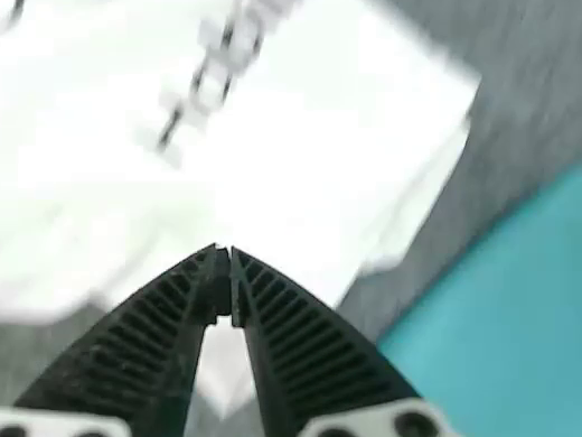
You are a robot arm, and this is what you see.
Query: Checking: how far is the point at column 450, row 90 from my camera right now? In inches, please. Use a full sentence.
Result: From where the picture was taken, the point at column 450, row 90 is about 7.7 inches away.
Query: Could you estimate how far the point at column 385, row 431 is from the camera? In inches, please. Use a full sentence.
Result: In this image, the depth of the point at column 385, row 431 is roughly 3.1 inches.
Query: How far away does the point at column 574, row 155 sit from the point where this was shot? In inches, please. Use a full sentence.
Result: From the viewpoint of this photo, the point at column 574, row 155 is 8.3 inches away.
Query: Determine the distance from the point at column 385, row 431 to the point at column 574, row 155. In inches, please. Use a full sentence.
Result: The vector from the point at column 385, row 431 to the point at column 574, row 155 has a length of 6.9 inches.
